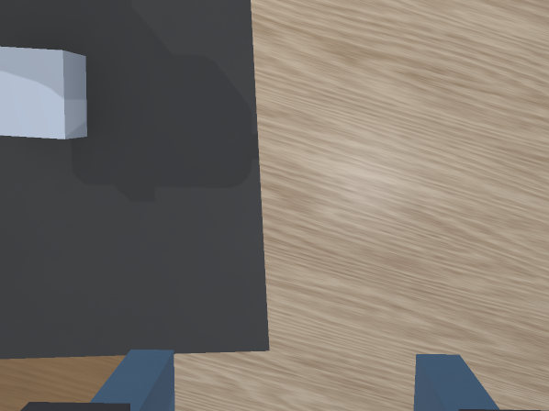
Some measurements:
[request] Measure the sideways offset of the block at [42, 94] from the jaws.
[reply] 4.9 inches to the left
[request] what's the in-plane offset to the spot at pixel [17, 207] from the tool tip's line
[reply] 6.2 inches to the left, 1.3 inches up
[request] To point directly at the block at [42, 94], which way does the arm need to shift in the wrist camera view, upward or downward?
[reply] up
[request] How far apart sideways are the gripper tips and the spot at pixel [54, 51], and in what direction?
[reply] 4.6 inches to the left
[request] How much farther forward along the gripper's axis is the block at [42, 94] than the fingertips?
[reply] 3.9 inches
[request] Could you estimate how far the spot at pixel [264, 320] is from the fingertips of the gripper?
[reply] 5.3 inches
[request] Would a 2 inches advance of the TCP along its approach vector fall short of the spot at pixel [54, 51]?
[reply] yes
